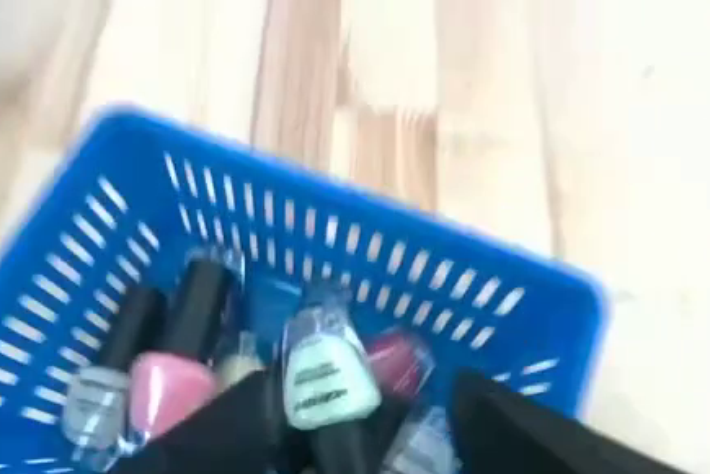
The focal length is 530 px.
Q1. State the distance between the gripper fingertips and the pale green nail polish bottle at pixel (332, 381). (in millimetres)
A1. 27 millimetres

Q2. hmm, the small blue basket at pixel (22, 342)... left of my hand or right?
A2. left

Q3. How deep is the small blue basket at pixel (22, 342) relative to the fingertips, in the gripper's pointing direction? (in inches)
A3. 1.6 inches

